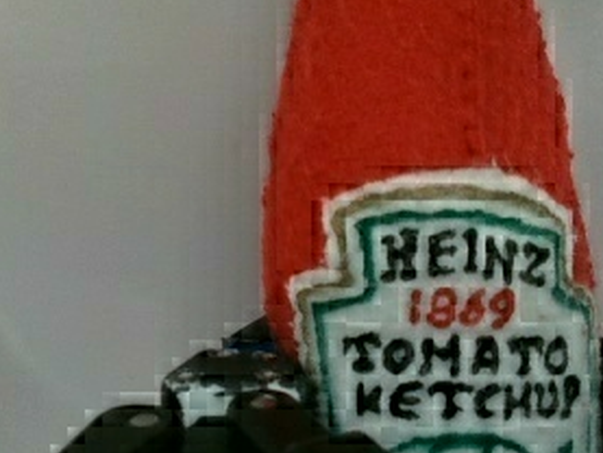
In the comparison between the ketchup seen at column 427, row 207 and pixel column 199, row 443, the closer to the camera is pixel column 199, row 443.
